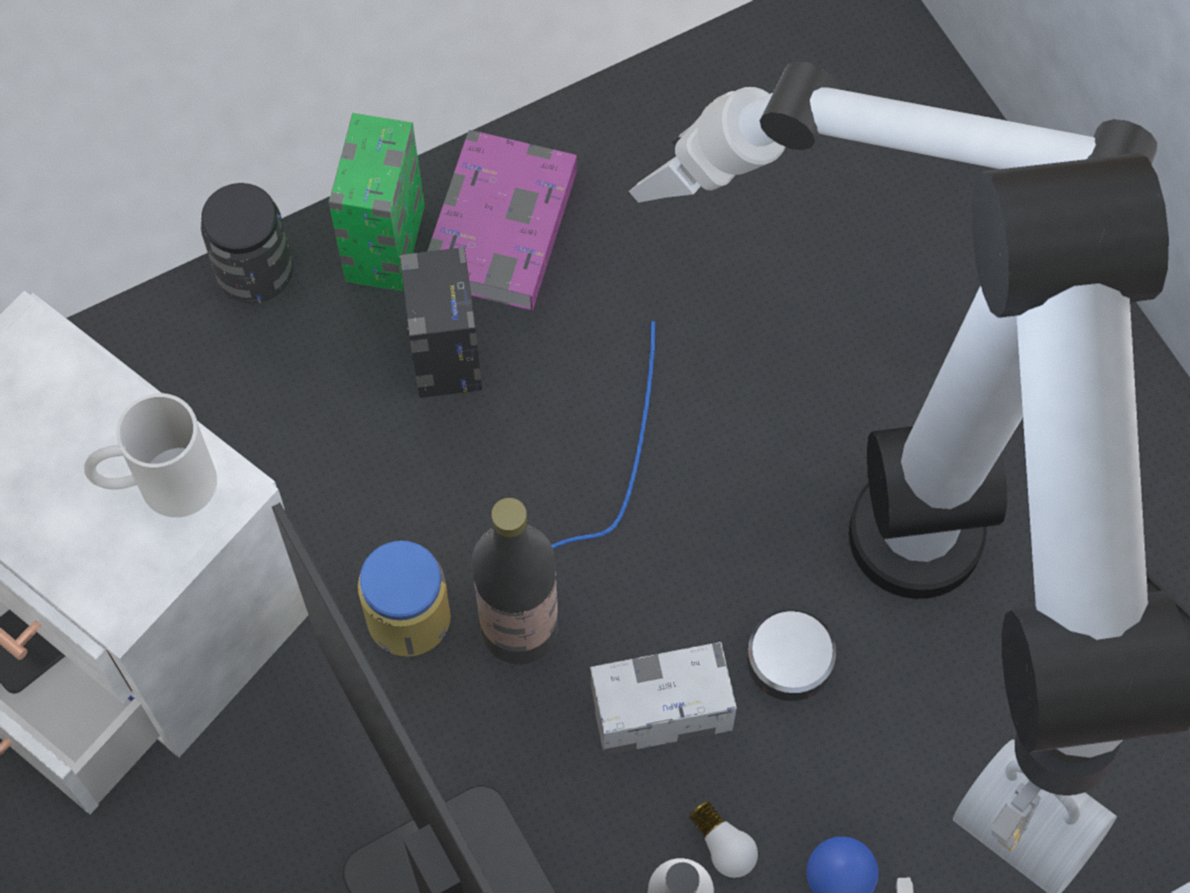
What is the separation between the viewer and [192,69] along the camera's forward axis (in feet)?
11.561

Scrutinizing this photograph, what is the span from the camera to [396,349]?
2409mm

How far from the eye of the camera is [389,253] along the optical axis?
92.98 inches

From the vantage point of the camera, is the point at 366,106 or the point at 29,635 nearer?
the point at 29,635

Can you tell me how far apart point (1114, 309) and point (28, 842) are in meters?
1.181

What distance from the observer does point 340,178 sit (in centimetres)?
229.5

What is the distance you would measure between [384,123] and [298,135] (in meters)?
1.190

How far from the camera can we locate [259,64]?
3.527m

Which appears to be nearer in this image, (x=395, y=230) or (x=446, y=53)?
(x=395, y=230)

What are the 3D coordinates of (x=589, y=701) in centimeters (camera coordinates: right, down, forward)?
(-0.5, 24.8, 225.7)

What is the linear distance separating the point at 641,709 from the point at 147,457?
20.44 inches

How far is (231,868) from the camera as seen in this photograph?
2.192 meters

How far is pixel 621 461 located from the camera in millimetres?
2358

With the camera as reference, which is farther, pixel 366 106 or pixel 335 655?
pixel 366 106

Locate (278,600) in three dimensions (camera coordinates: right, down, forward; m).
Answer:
(-0.300, 0.146, 2.195)

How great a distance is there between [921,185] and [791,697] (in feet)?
1.965

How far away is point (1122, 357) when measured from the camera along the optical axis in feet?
5.237
